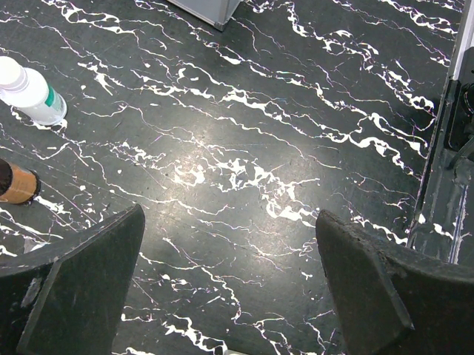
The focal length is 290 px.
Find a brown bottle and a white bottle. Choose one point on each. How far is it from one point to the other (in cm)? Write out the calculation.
Brown bottle: pixel (18, 183), depth ≈ 31.1 cm
White bottle: pixel (25, 90), depth ≈ 29.9 cm
Difference in the image plane ≈ 9.8 cm
Depth difference = 31.1 − 29.9 = 1.2 cm
Total distance = √(difference in the image plane² + depth difference²) = √(9.8² + 1.2²) = 9.9 cm
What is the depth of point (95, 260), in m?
0.099
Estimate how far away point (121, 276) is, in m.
0.122
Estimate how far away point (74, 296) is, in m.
0.086
